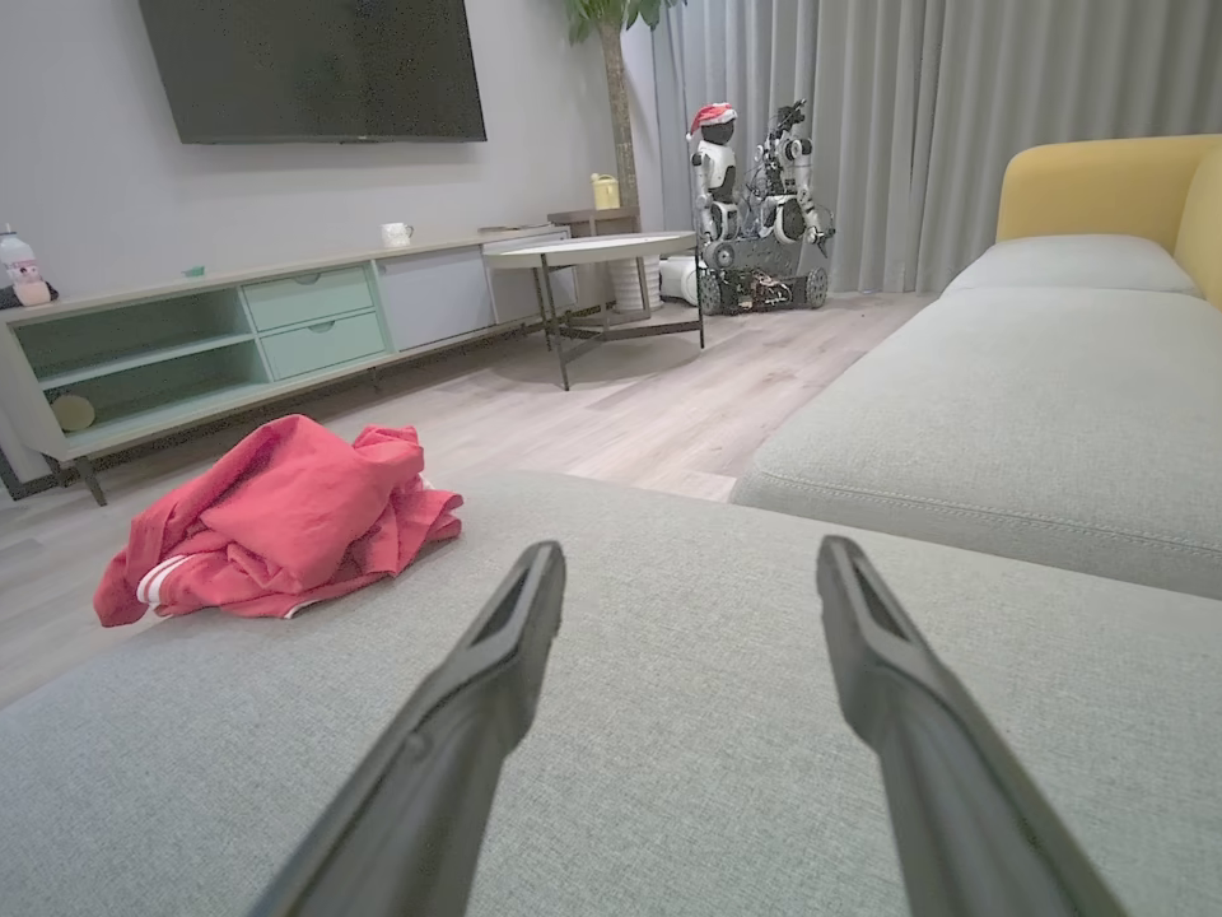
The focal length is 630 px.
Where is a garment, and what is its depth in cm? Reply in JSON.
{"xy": [287, 517], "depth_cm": 40.5}
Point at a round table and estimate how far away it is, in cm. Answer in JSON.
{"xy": [592, 255], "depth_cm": 209.6}
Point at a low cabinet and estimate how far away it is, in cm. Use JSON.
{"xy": [236, 333], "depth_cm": 191.1}
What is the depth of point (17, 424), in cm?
153.3
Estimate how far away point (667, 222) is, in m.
4.090
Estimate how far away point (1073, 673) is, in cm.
29.6
